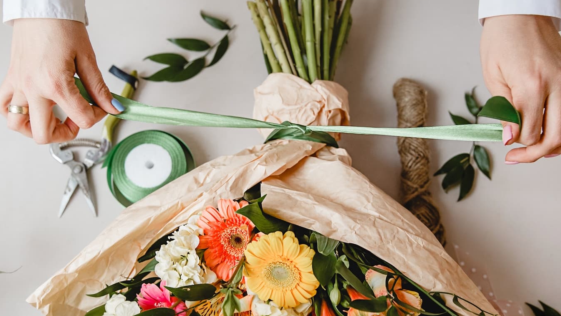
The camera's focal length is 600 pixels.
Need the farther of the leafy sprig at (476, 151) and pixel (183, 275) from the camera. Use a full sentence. When the leafy sprig at (476, 151) and pixel (183, 275) are compared by camera distance, the farther is the leafy sprig at (476, 151).
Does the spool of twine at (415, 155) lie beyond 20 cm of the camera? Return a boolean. True
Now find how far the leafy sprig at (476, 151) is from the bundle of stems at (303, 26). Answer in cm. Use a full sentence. The Euclidean distance from the bundle of stems at (303, 26) to the leafy sprig at (476, 151) measures 21.4 cm.
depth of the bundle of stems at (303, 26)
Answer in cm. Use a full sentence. The bundle of stems at (303, 26) is at a depth of 59.8 cm.
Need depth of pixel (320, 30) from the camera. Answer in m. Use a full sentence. In this image, the depth of pixel (320, 30) is roughly 0.601 m.
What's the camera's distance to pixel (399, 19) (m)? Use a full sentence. Along the camera's viewing axis, pixel (399, 19) is 0.651 m out.
